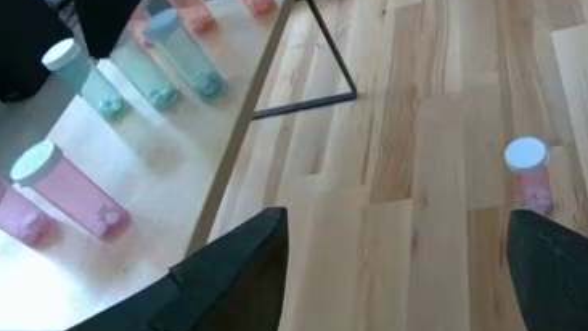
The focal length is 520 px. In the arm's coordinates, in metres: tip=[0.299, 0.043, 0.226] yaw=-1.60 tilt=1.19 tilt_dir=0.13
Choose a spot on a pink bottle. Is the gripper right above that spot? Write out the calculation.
Pink bottle: pixel (44, 171)
Spot straight below the gripper: below the picture
Error right in the picture ~ -0.209 m
Error up in the picture ~ 0.123 m
Picture right, in the arm's axes = (cos(yaw), sin(yaw)) = (cos(-1.60), sin(-1.60)) = (-0.029, -1.000)
Picture up, in the arm's axes = (-sin(yaw), cos(yaw)) = (1.000, -0.029)
Move = error right * picture right + error up * picture up = -0.209 * (-0.029, -1.000) + 0.123 * (1.000, -0.029) = (0.129, 0.205) m
Goal = tip + move = (0.299, 0.043) + (0.129, 0.205) = (0.428, 0.248) m
Length of the move = sqrt(0.129**2 + 0.205**2) = 0.242 m
Lined up (within 0.02 m)? 0.242 >= 0.02, so no
